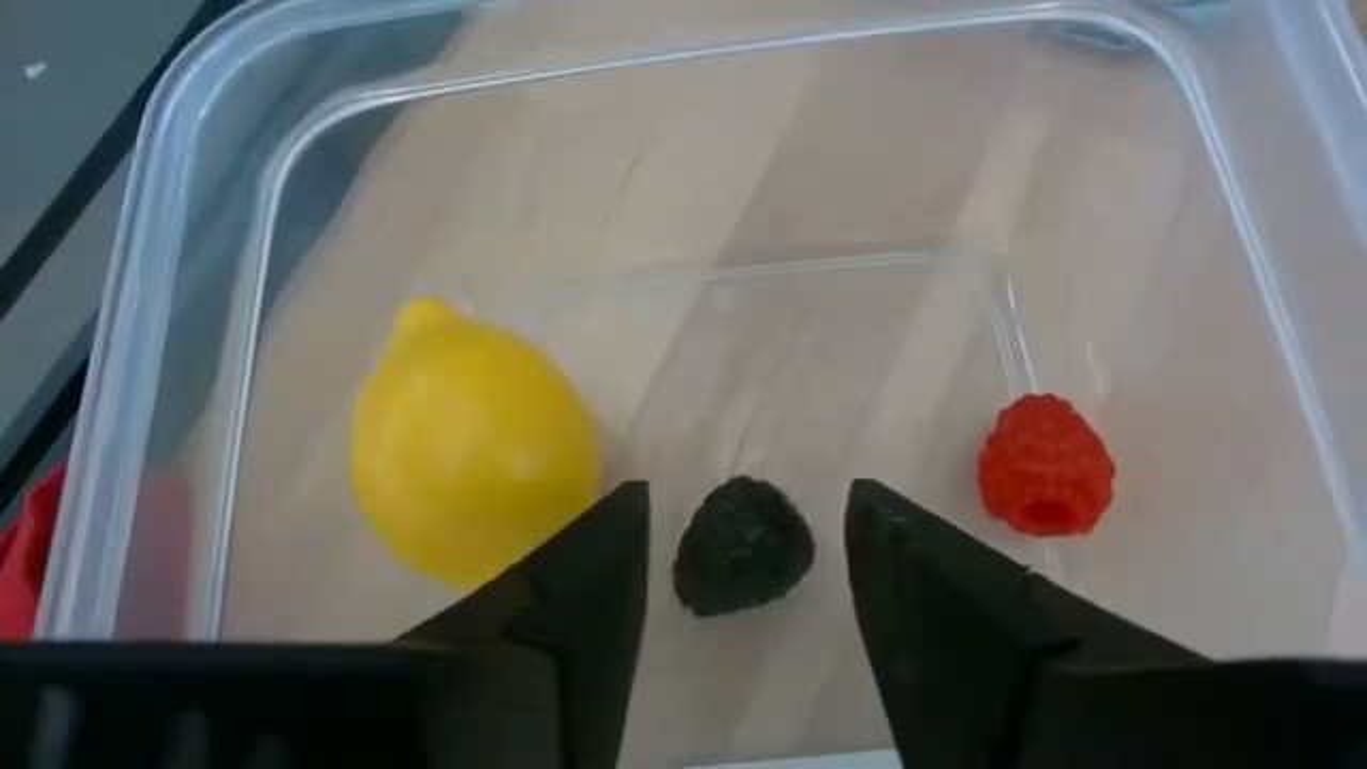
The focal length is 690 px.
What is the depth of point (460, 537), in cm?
10.9
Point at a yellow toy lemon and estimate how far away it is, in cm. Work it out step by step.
Position in the image: (473, 447)
Opposite edges: (417, 570), (527, 343)
Apparent span = sqrt((527 - 417)**2 + (570 - 343)**2) = 252 px
Actual span ~ 4.4 cm
Depth = focal length * actual span / apparent span = 690 * 4.4 / 252 = 12.0 cm
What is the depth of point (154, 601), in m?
0.090
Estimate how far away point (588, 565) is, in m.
0.074
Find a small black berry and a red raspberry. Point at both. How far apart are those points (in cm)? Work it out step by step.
Small black berry: pixel (742, 543), depth ~ 12.5 cm
Red raspberry: pixel (1047, 464), depth ~ 12.4 cm
Offset in the image plane ~ 5.7 cm
Depth offset = 12.5 - 12.4 = 0.1 cm
Straight-line distance = sqrt(offset in the image plane**2 + depth offset**2) = sqrt(5.7**2 + 0.1**2) = 5.7 cm
